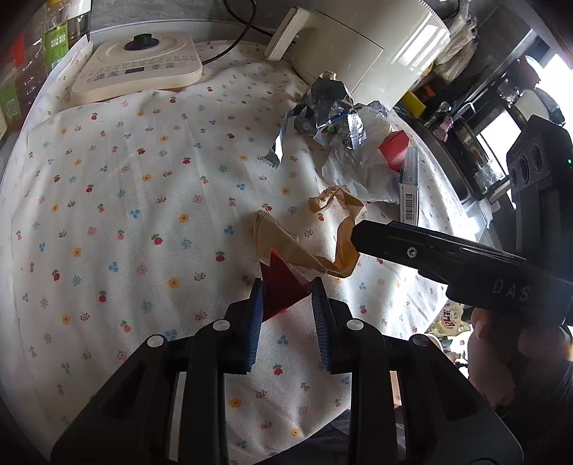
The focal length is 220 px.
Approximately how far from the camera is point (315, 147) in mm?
231

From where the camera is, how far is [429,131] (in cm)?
58.7

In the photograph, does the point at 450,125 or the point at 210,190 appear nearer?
the point at 210,190

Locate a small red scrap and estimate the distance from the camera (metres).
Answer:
(280, 286), 0.121 metres

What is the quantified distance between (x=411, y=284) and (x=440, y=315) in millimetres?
967

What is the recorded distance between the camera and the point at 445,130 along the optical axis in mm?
479

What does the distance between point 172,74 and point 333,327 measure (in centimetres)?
27.1

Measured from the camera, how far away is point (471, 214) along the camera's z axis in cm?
43.6

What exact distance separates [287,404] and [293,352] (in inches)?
1.55

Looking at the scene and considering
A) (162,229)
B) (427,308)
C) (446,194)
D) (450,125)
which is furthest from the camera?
(450,125)

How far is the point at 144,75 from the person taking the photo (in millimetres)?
159

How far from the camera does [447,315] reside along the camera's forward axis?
804mm

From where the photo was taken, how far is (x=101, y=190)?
0.123 metres

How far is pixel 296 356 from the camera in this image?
0.132 metres

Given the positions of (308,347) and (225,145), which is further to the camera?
(225,145)

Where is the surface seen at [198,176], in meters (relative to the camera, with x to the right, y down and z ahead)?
(-0.070, -0.042, 0.164)

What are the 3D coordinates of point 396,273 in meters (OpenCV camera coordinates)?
(0.111, 0.045, 0.198)

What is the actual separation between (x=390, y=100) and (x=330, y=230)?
320mm
